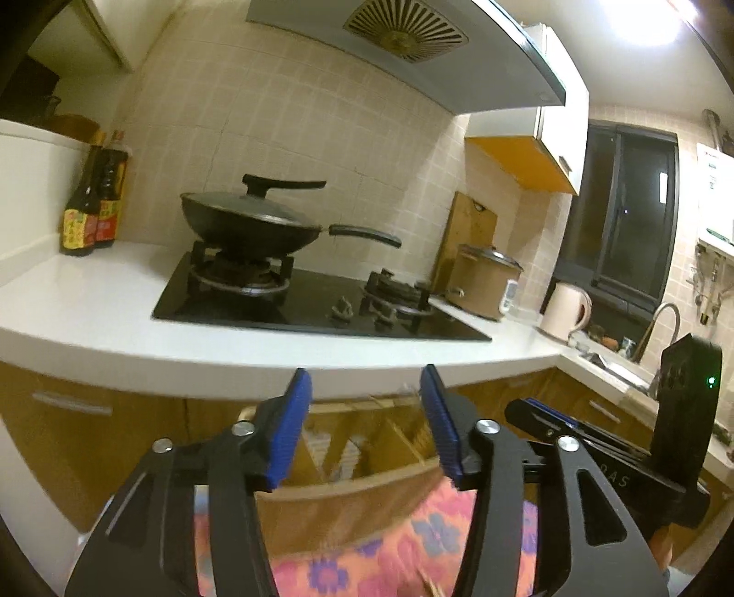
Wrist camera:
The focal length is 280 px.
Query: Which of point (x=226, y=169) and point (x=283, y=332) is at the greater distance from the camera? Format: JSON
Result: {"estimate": "point (x=226, y=169)"}
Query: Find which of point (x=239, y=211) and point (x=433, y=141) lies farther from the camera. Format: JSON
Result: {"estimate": "point (x=433, y=141)"}
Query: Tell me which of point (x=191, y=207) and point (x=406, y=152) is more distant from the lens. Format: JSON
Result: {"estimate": "point (x=406, y=152)"}
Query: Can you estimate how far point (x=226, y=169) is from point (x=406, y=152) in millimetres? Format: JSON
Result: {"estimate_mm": 626}
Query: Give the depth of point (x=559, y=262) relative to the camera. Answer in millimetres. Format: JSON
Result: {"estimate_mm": 1396}
